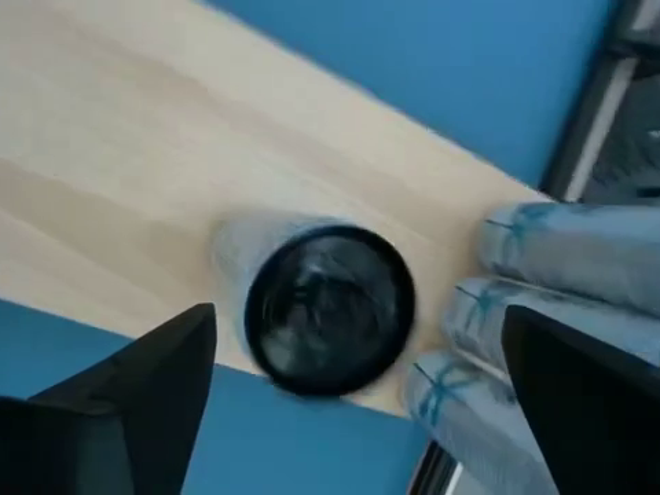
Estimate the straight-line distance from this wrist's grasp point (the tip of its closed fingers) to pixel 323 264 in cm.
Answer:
3.7

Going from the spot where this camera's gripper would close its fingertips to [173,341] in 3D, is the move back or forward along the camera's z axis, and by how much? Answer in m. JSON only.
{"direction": "back", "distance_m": 0.029}

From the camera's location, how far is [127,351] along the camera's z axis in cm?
7.4

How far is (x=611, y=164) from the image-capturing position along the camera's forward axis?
39.3cm

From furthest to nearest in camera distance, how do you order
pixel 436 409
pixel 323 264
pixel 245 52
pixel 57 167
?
1. pixel 436 409
2. pixel 245 52
3. pixel 57 167
4. pixel 323 264

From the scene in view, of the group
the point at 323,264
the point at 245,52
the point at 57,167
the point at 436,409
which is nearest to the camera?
the point at 323,264

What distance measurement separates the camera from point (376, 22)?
0.33 meters

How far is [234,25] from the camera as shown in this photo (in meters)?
0.26

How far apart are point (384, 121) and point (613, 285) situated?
0.17 meters

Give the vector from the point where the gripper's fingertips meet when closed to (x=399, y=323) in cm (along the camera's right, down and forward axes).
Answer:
(1.4, 0.6, 4.0)

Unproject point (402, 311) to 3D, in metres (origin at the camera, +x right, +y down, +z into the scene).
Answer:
(0.024, 0.021, 0.149)

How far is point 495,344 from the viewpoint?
10.77 inches

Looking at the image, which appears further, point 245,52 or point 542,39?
point 542,39

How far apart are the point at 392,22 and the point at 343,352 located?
276 millimetres

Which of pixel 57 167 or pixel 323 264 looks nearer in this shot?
pixel 323 264

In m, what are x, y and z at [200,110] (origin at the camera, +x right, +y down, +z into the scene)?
(-0.076, -0.080, 0.258)

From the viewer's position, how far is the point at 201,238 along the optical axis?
26.8 centimetres

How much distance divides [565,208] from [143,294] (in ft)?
0.85

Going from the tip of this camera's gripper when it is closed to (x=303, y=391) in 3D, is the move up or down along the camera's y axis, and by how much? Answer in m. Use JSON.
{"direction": "down", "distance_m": 0.025}

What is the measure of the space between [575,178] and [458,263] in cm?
13.0

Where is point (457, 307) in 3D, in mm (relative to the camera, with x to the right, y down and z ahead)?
(89, 42, 315)

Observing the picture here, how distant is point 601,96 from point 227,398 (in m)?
0.39

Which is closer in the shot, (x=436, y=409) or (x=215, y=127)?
(x=215, y=127)

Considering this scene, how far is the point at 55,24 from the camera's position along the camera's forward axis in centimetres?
22.8

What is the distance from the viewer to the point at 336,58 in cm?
31.8

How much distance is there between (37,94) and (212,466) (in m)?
0.27

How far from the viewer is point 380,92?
1.094 feet
